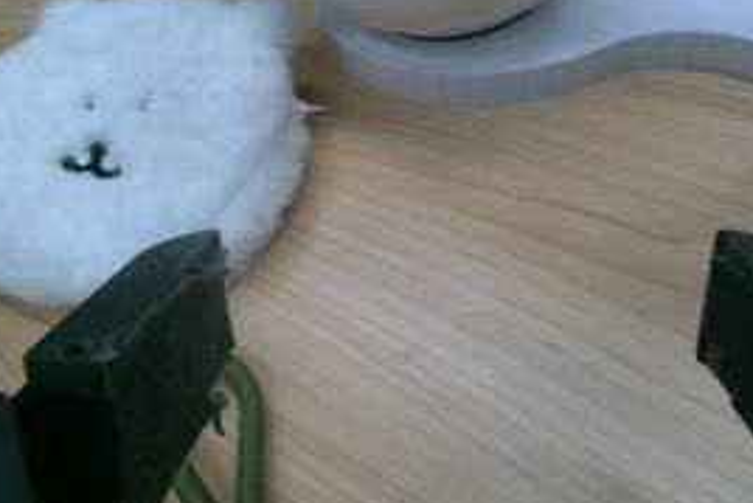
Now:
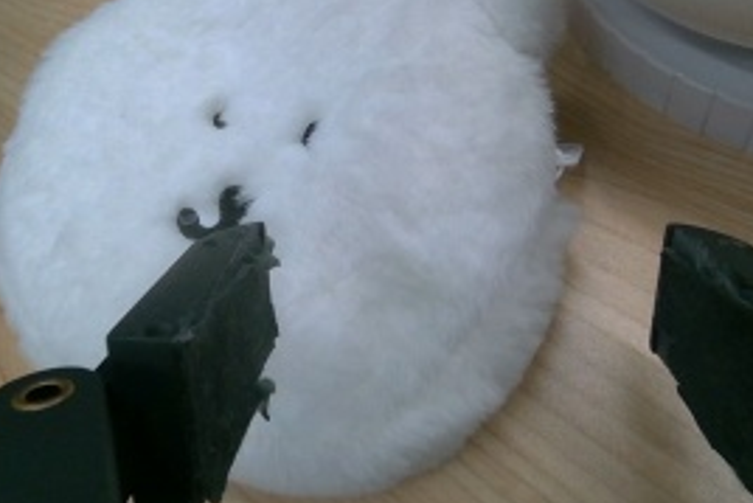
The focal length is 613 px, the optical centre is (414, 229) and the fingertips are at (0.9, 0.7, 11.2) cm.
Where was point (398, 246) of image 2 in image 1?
[193, 150]
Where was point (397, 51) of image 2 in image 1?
[196, 49]
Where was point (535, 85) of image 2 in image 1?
[277, 61]
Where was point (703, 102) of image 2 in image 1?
[388, 71]
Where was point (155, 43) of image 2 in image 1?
[48, 64]
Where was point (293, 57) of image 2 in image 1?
[137, 62]
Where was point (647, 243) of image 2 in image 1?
[365, 154]
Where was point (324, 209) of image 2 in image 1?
[154, 142]
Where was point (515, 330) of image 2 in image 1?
[268, 193]
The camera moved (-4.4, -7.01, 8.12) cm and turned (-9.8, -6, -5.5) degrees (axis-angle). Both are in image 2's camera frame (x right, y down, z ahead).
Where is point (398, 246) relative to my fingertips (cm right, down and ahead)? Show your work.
Same point in image 1: (193, 150)
Lens distortion: small
Corrected for the turn = (193, 150) rotated by (9.8, 6, 5.5) degrees = (270, 26)
Shift in y = 26 − 246 = -220 px
Pixels from centre = 26 − 229 = -203 px
Depth = (focal length × move down − pixels from centre × move ahead) ÷ shift = (613 × (-7.01) − (-203) × 8.12) ÷ (-220) = (-4297.13 − (-1648.36)) ÷ (-220) = -2648.77 ÷ (-220) = 12.0 cm
Right of the camera = (x − centre x) × depth ÷ focal length = (398 − 414) × 12.0 ÷ 613 = -0.3 cm
Down from the camera = (y − centre y) × depth ÷ focal length = (246 − 229) × 12.0 ÷ 613 = 0.3 cm
From the fingertips = (right, down, depth) − fingertips = (-0.3, 0.3, 12.0) − (0.9, 0.7, 11.2) = (-1.2, -0.4, 0.8) cm
Between the fingers? maybe
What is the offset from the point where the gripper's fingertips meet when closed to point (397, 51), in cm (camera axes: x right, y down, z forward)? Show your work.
Same point in image 1: (196, 49)
Lens distortion: small
Corrected for the turn = (196, 49) rotated by (9.8, 6, 5.5) degrees = (277, -83)
Shift in y = -83 − 51 = -134 px
Pixels from centre = -83 − 229 = -312 px
Depth = (focal length × move down − pixels from centre × move ahead) ÷ shift = (613 × (-7.01) − (-312) × 8.12) ÷ (-134) = (-4297.13 − (-2533.44)) ÷ (-134) = -1763.69 ÷ (-134) = 13.2 cm
Right of the camera = (x − centre x) × depth ÷ focal length = (397 − 414) × 13.2 ÷ 613 = -0.4 cm
Down from the camera = (y − centre y) × depth ÷ focal length = (51 − 229) × 13.2 ÷ 613 = -3.8 cm
From the fingertips = (right, down, depth) − fingertips = (-0.4, -3.8, 13.2) − (0.9, 0.7, 11.2) = (-1.3, -4.5, 2.0) cm
Between the fingers? no
